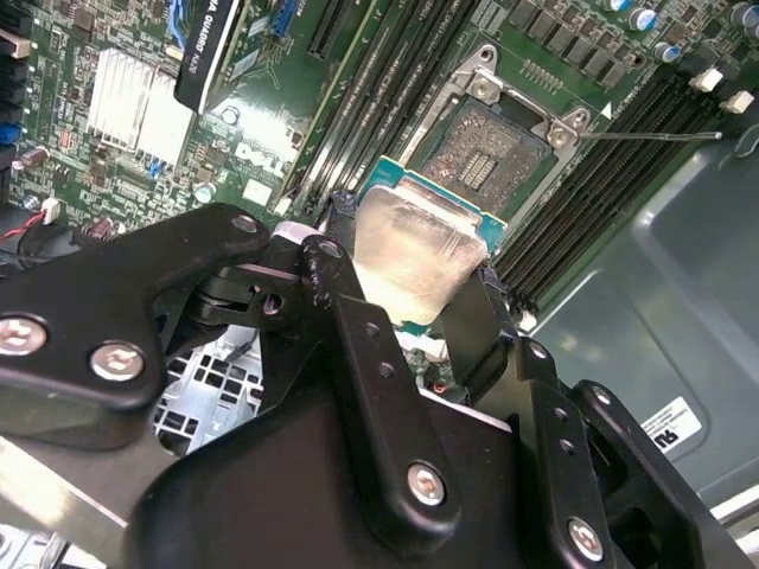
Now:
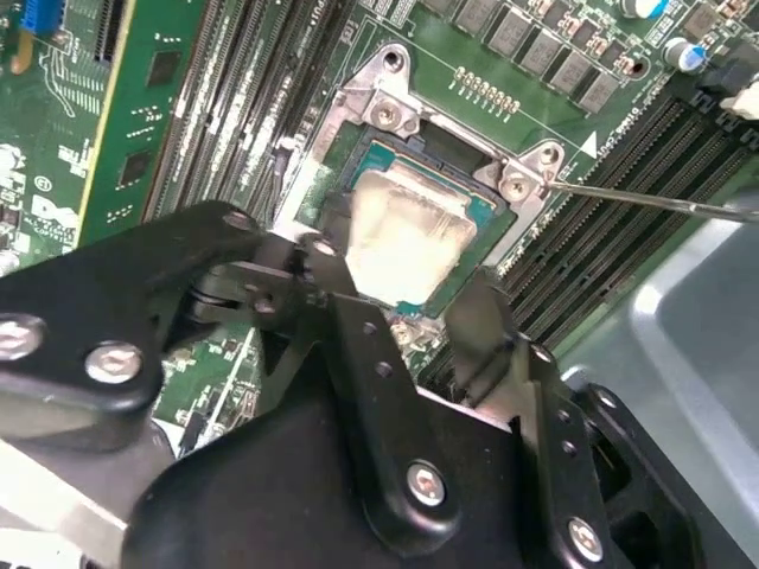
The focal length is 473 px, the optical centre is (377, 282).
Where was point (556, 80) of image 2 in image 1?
[587, 67]
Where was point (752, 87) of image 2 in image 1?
[706, 71]
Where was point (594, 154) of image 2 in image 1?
[609, 116]
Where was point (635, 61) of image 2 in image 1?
[636, 56]
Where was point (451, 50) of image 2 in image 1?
[522, 49]
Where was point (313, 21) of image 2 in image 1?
[440, 31]
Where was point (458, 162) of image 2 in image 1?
[522, 121]
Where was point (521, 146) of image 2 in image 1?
[563, 110]
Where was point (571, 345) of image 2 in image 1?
[591, 256]
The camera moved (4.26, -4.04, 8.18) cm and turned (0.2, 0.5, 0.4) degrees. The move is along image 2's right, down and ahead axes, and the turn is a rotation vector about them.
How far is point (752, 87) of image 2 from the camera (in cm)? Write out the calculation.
Match in image 1: (706, 71)
Lens distortion: small
With the camera's turn undone = (706, 71) rotated by (-0.2, -0.5, -0.4) degrees = (698, 72)
Parallax in x = 698 − 752 = -54 px
Pixels from centre = 698 − 377 = 321 px
Depth = (focal length × move right − pixels from centre × move ahead) / parallax = (473 × 4.26 − 321 × 8.18) / (-54) = (2014.98 − 2625.78) / (-54) = -610.8 / (-54) = 11.3 cm
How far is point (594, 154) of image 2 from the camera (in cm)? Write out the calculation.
Match in image 1: (609, 116)
Lens distortion: small
With the camera's turn undone = (609, 116) rotated by (-0.2, -0.5, -0.4) degrees = (602, 117)
Parallax in y = 117 − 154 = -37 px
Pixels from centre = 117 − 282 = -165 px
Depth = (focal length × move down − pixels from centre × move ahead) / parallax = (473 × (-4.04) − (-165) × 8.18) / (-37) = (-1910.92 − (-1349.7)) / (-37) = -561.22 / (-37) = 15.2 cm
